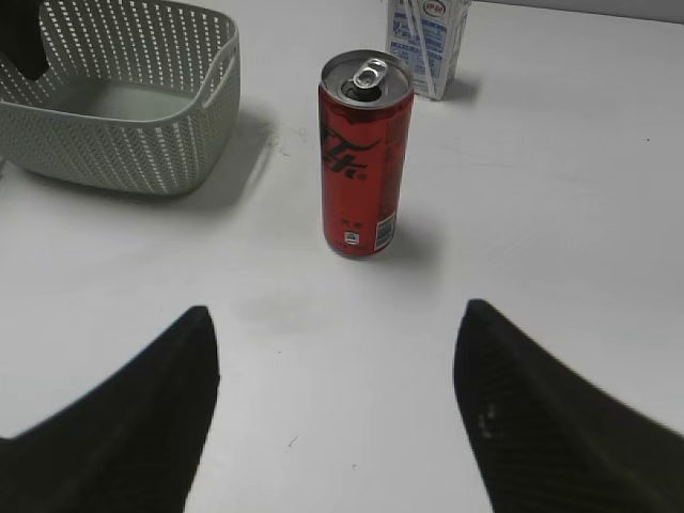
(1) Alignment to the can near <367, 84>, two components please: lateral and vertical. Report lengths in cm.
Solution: right by 1.9, up by 3.0
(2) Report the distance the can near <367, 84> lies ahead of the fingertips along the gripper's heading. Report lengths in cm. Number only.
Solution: 20.0
